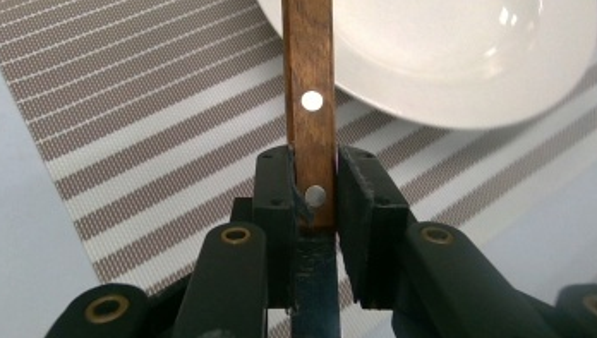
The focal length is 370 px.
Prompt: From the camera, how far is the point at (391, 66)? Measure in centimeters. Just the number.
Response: 22.1

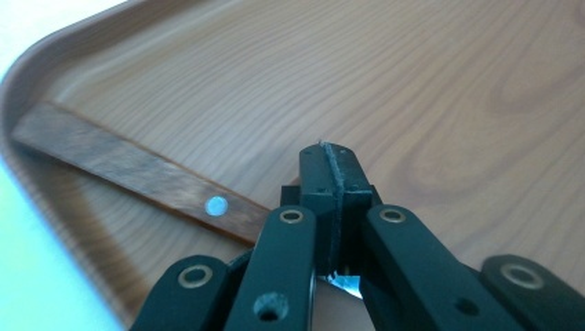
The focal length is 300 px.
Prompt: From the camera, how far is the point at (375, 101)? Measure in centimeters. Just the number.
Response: 13.2

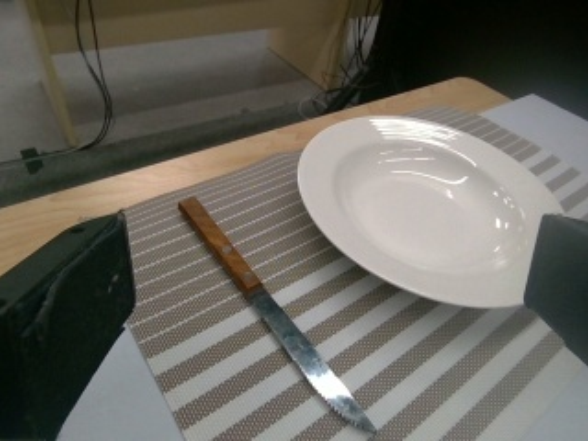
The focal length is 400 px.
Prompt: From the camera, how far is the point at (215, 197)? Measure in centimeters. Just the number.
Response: 33.6

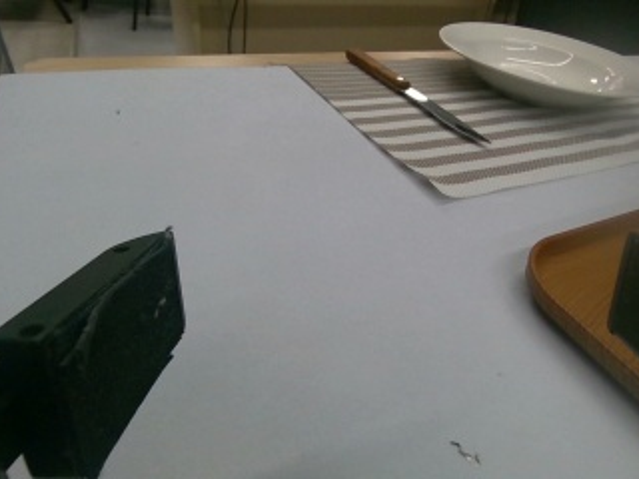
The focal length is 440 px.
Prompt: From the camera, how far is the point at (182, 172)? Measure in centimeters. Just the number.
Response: 25.1

